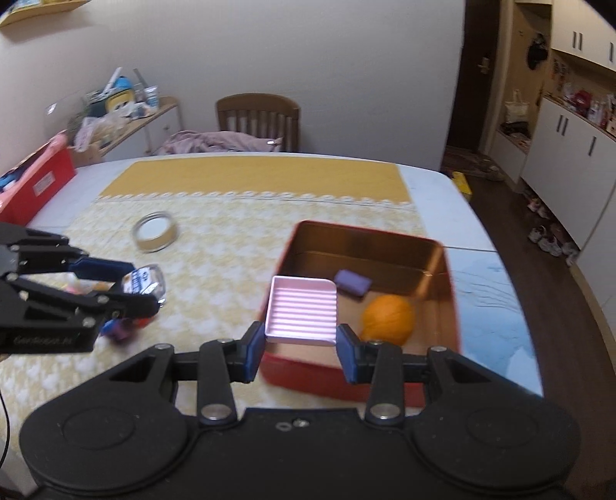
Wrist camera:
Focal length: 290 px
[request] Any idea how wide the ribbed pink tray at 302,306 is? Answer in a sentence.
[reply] The real width of the ribbed pink tray at 302,306 is roughly 40 mm.
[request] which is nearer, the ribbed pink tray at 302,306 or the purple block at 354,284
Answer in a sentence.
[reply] Between the ribbed pink tray at 302,306 and the purple block at 354,284, the lens is nearest to the ribbed pink tray.
